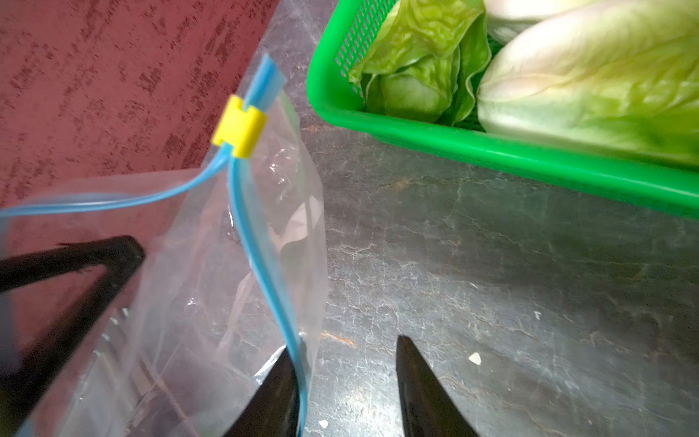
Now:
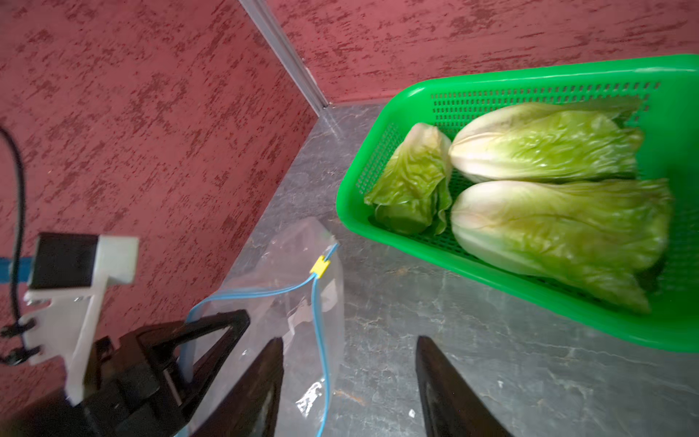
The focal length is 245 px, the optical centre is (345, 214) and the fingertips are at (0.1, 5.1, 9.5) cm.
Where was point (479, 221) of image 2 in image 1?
[535, 83]
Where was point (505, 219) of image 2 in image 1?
[591, 68]
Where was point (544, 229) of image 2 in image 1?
[683, 65]
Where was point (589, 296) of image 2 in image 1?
out of view
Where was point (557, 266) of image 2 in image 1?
[688, 130]
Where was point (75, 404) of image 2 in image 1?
out of view
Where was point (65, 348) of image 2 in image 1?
out of view
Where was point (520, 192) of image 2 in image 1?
[623, 14]
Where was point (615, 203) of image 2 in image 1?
out of view
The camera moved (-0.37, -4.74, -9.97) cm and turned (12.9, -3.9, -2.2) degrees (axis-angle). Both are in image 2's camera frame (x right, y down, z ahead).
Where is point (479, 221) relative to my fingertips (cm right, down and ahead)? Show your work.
In image 1: (535, 83)
Lens distortion: small, but non-square pixels can throw off triangulation
Depth ~ 27.4 cm
Right of the camera = (x - centre x) * depth / focal length = (479 - 345) * 27.4 / 245 = 15.0 cm
Down from the camera = (y - centre y) * depth / focal length = (221 - 214) * 27.4 / 245 = 0.8 cm
Offset = (right, down, depth) - fingertips = (15.0, 0.8, 27.4) - (0.1, 5.1, 9.5) = (14.9, -4.3, 17.9) cm
If I closed now, would that point be between the fingertips? no
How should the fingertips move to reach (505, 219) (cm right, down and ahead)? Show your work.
In image 1: (591, 68)
Lens distortion: small
Corrected for the turn = (591, 68) rotated by (-12.9, 3.9, 2.2) degrees = (604, 137)
Parallax in x = 604 - 505 = 99 px
Pixels from centre = 604 - 345 = 259 px
Depth = (focal length * move right - pixels from centre * move ahead) / parallax = (245 * (-0.37) - 259 * (-9.97)) / 99 = (-90.65 - (-2582.23)) / 99 = 2491.58 / 99 = 25.2 cm
Right of the camera = (x - centre x) * depth / focal length = (505 - 345) * 25.2 / 245 = 16.5 cm
Down from the camera = (y - centre y) * depth / focal length = (219 - 214) * 25.2 / 245 = 0.5 cm
Offset = (right, down, depth) - fingertips = (16.5, 0.5, 25.2) - (0.1, 5.1, 9.5) = (16.4, -4.6, 15.7) cm
If I closed now, would that point be between the fingertips? no
